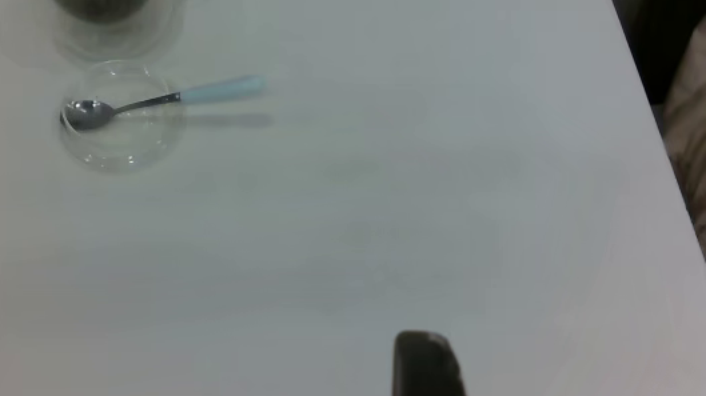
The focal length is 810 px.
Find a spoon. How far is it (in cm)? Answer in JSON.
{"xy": [87, 114], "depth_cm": 56.8}
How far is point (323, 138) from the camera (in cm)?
55.9
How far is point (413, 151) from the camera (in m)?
0.55
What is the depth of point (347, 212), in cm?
52.7
